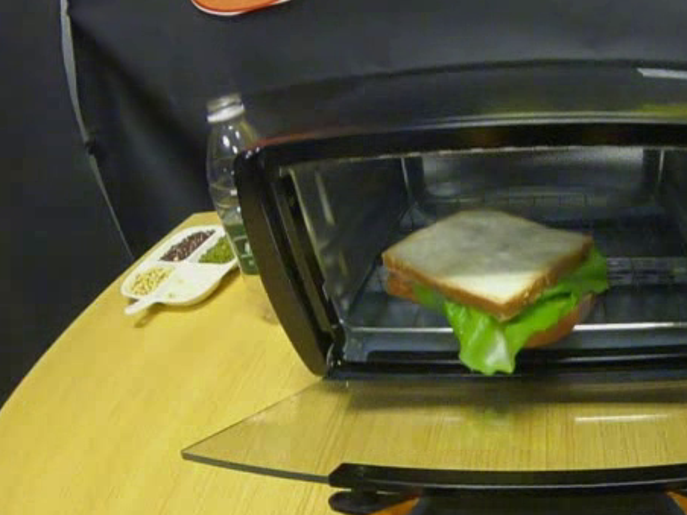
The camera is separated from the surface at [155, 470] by 32.7cm.
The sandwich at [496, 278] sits 26.3cm from the camera.
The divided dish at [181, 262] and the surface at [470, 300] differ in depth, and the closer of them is the surface at [470, 300].
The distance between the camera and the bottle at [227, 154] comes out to 39.2cm.
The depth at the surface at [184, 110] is 76.4cm.
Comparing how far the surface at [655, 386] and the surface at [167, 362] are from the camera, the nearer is the surface at [655, 386].
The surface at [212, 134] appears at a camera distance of 38.8cm.
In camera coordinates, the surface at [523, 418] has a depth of 27.2cm.
